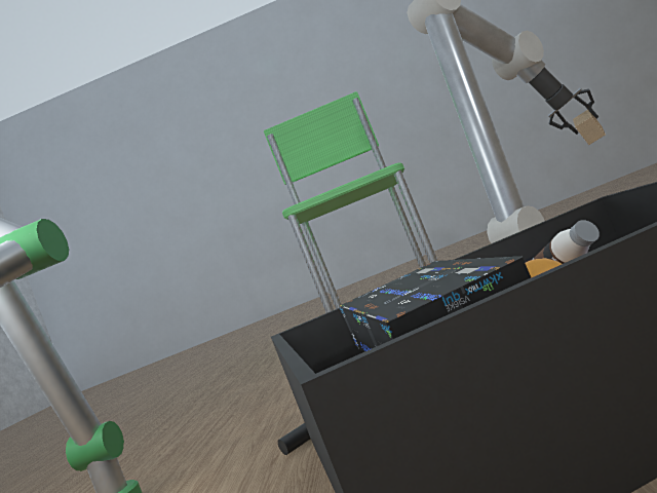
sensor-to-box at (588, 126) distance - 137 cm.
depth at pixel (490, 386) - 35 cm.
lens-to-pixel (399, 327) distance - 44 cm.
